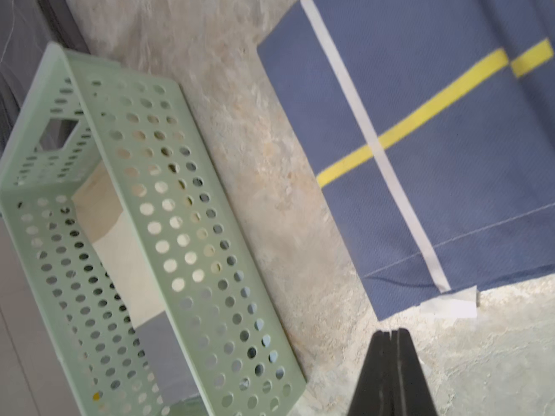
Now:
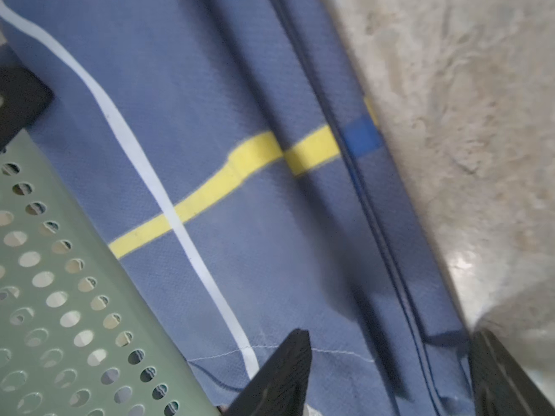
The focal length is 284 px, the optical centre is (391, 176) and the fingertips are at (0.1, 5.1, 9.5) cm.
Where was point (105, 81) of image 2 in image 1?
[342, 47]
